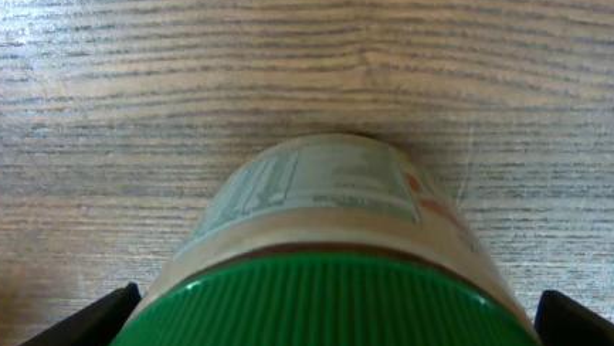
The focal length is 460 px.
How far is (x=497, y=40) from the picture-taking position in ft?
0.341

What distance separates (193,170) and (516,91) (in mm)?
83

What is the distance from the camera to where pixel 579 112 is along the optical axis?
0.354ft

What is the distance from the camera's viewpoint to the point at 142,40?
0.363 feet

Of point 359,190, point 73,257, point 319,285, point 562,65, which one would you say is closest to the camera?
point 319,285

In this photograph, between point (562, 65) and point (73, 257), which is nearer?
point (562, 65)

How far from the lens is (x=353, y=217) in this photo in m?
0.074

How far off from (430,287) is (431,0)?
2.70 inches

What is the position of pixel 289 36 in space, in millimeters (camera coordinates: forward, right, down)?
(108, -4, -32)

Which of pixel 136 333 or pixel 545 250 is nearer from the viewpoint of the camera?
pixel 136 333

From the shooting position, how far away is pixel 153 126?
0.117m

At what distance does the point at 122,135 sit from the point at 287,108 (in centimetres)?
4.2

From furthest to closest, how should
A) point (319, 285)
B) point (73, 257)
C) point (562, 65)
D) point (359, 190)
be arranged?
point (73, 257) → point (562, 65) → point (359, 190) → point (319, 285)

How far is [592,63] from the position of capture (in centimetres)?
10.4

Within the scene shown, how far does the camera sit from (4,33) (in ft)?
0.369

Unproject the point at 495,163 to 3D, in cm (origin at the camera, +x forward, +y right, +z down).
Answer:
(11.4, 4.8, -0.2)

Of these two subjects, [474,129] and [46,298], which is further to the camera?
[46,298]

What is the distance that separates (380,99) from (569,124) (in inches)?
1.87

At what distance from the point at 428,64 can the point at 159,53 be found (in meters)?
0.065

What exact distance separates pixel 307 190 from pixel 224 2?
5.2cm

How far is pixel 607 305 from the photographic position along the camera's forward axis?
12.5cm

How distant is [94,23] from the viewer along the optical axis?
0.110m

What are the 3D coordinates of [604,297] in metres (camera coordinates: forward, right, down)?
(0.124, 0.083, 0.035)
